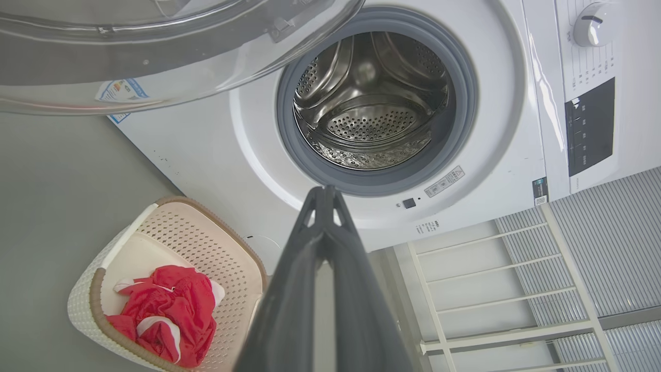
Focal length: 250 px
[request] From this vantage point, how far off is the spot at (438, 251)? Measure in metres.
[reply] 1.800 m.
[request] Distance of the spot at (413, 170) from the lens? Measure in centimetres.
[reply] 50.5 cm.
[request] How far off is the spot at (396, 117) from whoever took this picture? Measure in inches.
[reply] 30.1 in.
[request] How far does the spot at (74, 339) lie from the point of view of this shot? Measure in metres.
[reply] 0.354 m.
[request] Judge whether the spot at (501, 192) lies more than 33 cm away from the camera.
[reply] Yes.
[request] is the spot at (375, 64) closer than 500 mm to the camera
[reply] No.
